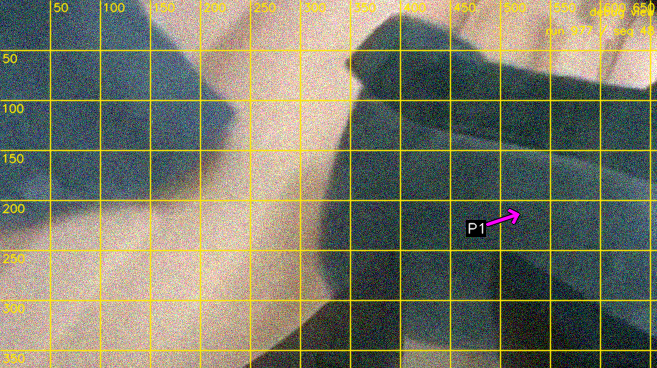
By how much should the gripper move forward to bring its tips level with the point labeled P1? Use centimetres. 6.2 cm
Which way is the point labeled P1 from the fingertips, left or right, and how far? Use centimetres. 2.8 cm to the right
